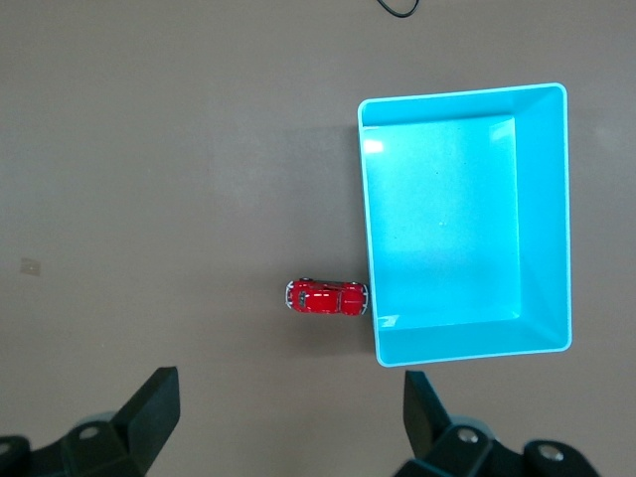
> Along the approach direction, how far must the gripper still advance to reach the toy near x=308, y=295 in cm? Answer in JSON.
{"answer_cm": 35.5}
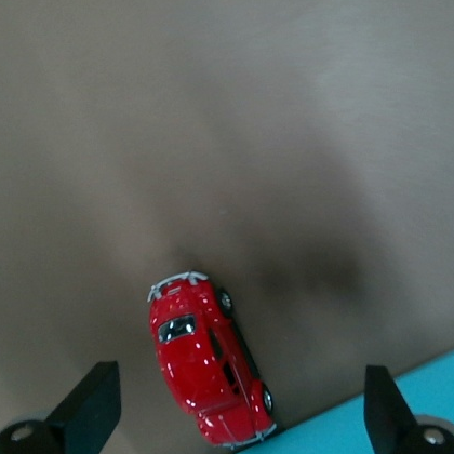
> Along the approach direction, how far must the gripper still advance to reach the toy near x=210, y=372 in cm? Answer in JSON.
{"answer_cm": 5.9}
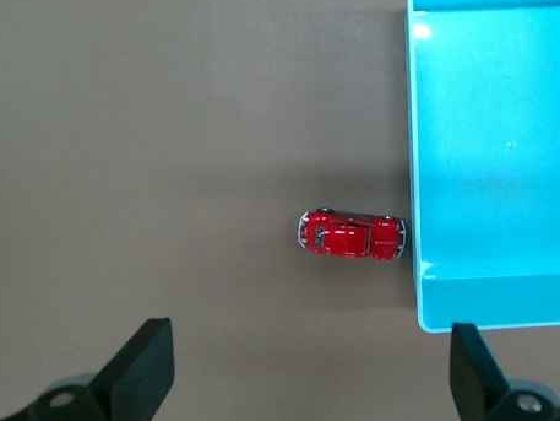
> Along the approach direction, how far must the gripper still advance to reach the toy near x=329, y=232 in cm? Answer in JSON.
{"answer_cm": 32.4}
